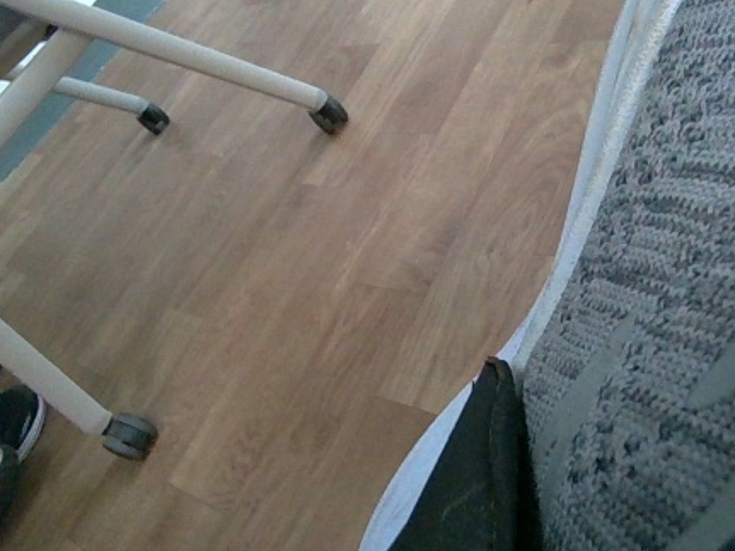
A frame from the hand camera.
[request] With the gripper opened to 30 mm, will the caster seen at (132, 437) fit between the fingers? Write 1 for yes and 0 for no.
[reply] 0
